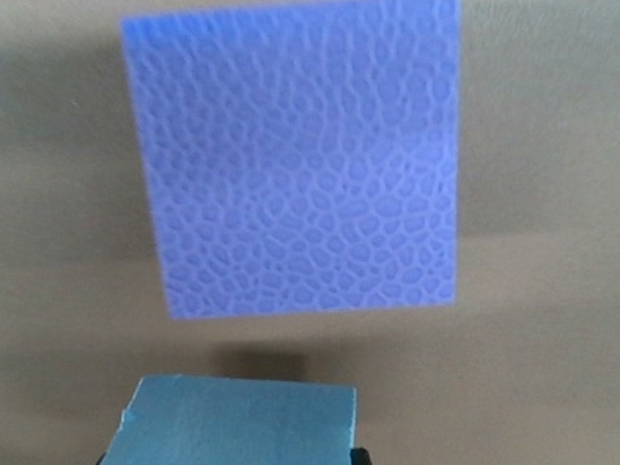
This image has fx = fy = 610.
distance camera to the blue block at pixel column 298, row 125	11.5 cm
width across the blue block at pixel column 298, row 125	6.0 cm
